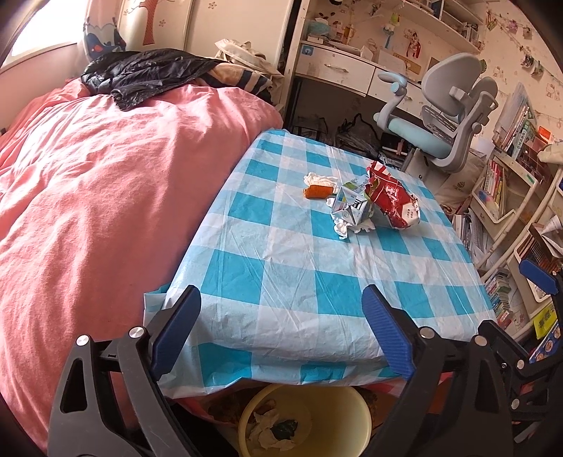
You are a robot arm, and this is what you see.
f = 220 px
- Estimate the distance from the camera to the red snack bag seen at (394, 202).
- 31.7 centimeters
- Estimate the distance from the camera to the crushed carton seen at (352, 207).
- 28.1 centimeters
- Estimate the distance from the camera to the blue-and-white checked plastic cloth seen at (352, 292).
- 22.0 centimeters
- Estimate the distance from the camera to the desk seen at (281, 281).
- 21.3 centimeters
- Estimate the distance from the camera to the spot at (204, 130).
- 35.3 centimeters
